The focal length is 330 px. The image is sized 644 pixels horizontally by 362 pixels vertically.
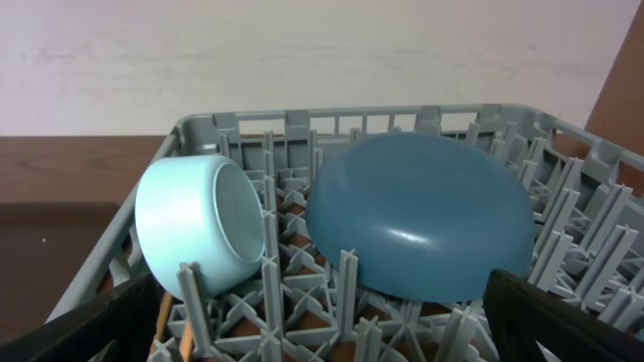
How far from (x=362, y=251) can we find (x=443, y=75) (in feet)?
1.504

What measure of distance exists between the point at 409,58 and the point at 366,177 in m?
0.373

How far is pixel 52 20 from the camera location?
51.3 centimetres

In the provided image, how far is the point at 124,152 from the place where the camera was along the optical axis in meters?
0.546

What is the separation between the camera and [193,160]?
242 millimetres

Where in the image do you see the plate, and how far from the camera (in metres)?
(421,215), 0.230 metres

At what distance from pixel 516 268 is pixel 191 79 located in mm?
547

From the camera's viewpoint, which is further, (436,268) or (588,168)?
(588,168)

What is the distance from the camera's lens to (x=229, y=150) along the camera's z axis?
0.434 metres

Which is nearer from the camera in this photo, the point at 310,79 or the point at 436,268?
the point at 436,268

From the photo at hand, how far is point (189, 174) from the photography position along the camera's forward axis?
0.227 m

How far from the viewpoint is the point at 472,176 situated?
264 mm

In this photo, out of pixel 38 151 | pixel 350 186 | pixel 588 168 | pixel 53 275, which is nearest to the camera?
pixel 350 186

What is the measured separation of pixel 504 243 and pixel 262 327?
19.1 centimetres

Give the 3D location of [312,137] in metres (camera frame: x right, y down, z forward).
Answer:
(-0.009, -0.058, 0.450)

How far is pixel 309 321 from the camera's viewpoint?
0.868 ft

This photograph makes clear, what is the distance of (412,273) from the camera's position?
220 mm

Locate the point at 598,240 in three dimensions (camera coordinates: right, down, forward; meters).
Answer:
(0.277, 0.061, 0.321)
